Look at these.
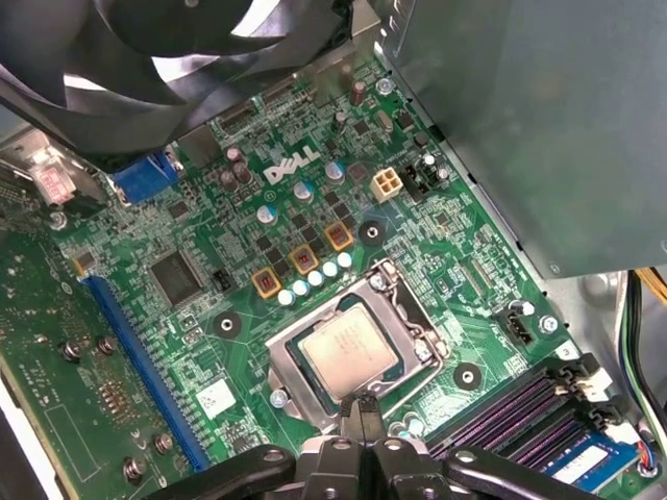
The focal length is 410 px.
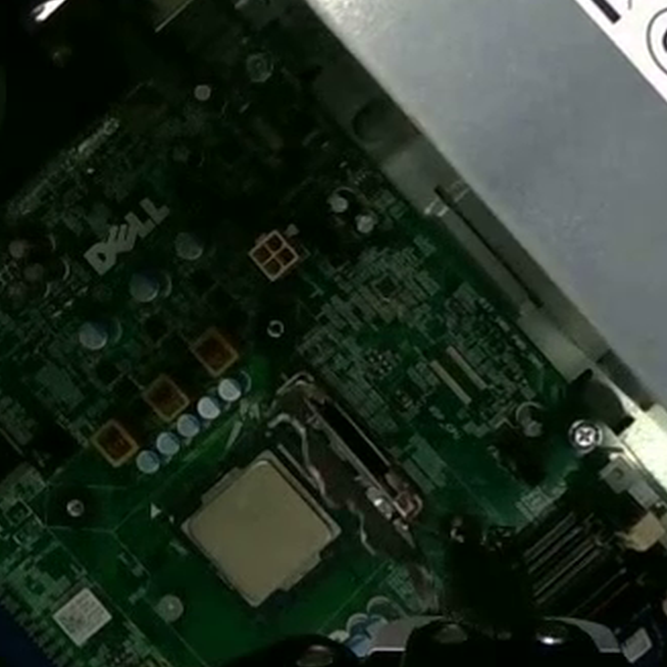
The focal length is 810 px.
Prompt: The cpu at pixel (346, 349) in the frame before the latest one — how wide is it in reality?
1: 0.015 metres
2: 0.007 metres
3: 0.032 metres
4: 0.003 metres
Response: 3

